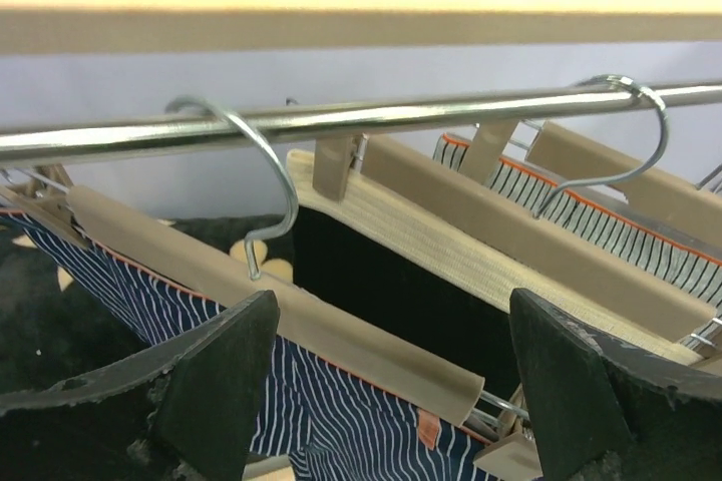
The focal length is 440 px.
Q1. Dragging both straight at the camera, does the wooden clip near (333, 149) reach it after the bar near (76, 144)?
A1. Yes

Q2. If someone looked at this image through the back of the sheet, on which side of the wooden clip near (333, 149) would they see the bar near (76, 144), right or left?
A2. Right

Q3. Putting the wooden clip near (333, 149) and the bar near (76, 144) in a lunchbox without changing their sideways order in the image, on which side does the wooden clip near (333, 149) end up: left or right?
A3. Right

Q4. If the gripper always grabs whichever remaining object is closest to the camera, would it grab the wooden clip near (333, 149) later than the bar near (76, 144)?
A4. Yes

